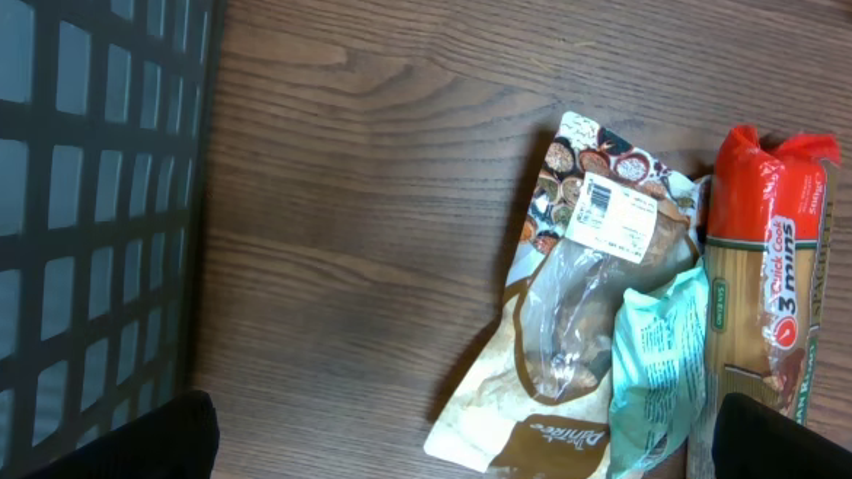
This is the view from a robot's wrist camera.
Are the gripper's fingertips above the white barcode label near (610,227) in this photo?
no
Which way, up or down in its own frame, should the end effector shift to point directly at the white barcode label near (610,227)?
down
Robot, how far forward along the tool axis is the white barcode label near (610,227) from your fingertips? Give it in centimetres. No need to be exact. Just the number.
18
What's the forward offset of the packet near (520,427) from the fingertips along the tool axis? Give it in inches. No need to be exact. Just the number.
6
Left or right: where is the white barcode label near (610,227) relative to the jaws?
right
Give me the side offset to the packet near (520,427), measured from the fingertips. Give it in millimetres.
right 38
